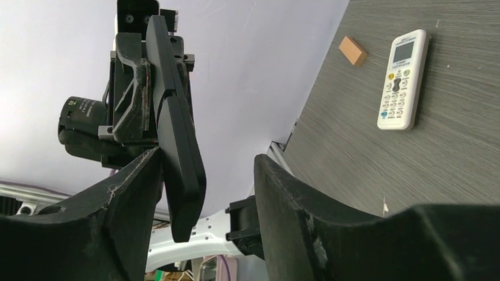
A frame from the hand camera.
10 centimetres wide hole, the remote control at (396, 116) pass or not yes
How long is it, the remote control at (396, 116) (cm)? about 13.1 centimetres
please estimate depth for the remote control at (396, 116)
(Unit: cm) about 37.1 centimetres
